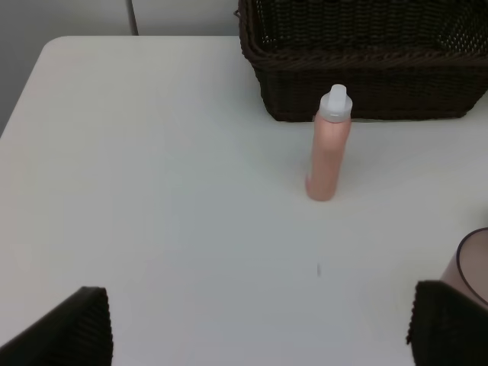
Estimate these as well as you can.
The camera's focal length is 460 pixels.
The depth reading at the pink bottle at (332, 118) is 0.393 m.
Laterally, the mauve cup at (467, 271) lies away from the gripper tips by 0.149 m to the right.
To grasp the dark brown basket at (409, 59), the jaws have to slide right.
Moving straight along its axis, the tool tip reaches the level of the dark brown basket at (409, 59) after 0.367 m.
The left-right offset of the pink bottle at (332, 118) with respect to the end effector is 0.070 m to the right.
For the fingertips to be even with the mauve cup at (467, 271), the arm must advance 0.172 m.
